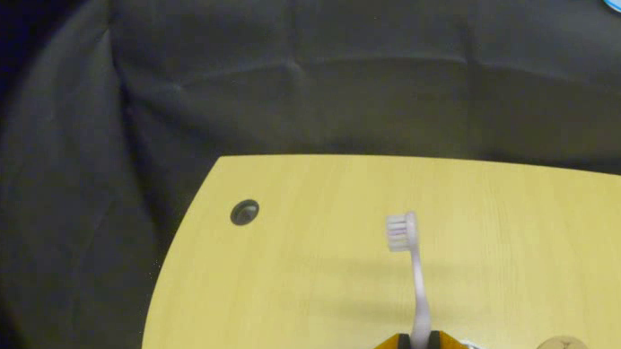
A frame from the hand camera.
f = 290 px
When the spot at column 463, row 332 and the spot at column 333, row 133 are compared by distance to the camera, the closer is the spot at column 463, row 332.
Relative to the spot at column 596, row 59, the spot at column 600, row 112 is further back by 4.9 centimetres.
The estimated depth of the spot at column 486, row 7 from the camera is 31.0 centimetres.
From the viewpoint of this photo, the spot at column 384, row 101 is 49.9 centimetres away.
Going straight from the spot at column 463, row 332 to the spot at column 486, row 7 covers 54.0 centimetres.
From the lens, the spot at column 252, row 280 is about 40.5 centimetres away.
